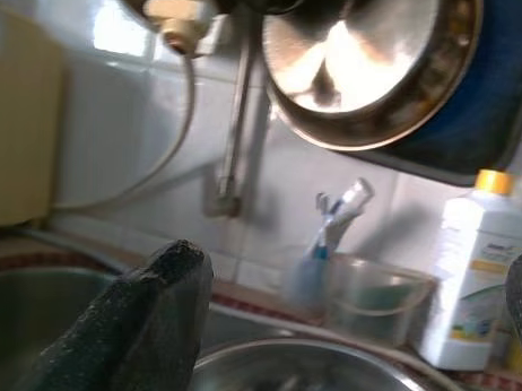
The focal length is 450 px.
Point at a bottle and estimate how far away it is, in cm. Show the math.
Location: (485, 229)
Opposite edges: (449, 368), (498, 172)
Span in pixels = sqrt((498 - 449)**2 + (368 - 172)**2) = 202 px
Physical span ~ 22.9 cm
Depth = focal length * physical span / span in pixels = 450 * 22.9 / 202 = 51.0 cm
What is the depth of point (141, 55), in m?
0.65
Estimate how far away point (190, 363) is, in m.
0.09
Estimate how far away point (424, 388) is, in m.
0.22
